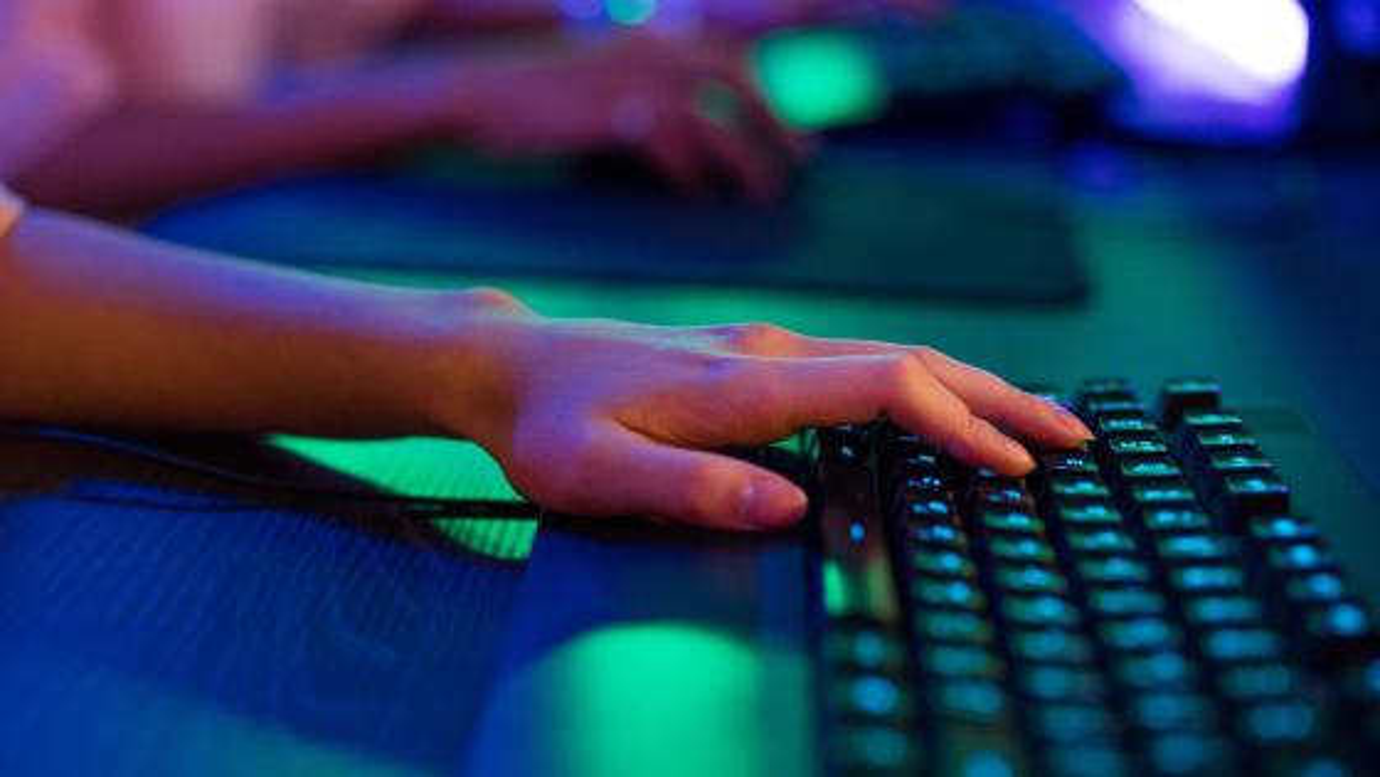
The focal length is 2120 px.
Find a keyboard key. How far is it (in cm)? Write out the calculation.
Pixel: (1240, 645)
Edge pixels: (1201, 645), (1282, 645)
Apparent size = 1282 - 1201 = 81 px
Physical size ≈ 1.6 cm
Distance = focal length × physical size / apparent size = 2120 × 1.6 / 81 = 41.9 cm
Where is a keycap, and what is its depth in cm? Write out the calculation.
Pixel: (1139, 635)
Edge pixels: (1102, 635), (1181, 635)
Apparent size = 1181 - 1102 = 79 px
Physical size ≈ 1.5 cm
Distance = focal length × physical size / apparent size = 2120 × 1.5 / 79 = 40.3 cm
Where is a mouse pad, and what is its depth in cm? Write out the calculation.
Pixel: (664, 230)
Edge pixels: (154, 223), (1070, 238)
Apparent size = √((1070 - 154)² + (238 - 223)²) = 916 px
Physical size ≈ 30.9 cm
Distance = focal length × physical size / apparent size = 2120 × 30.9 / 916 = 71.5 cm
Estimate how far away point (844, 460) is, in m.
0.487
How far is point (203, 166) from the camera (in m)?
0.807
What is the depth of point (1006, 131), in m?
0.883
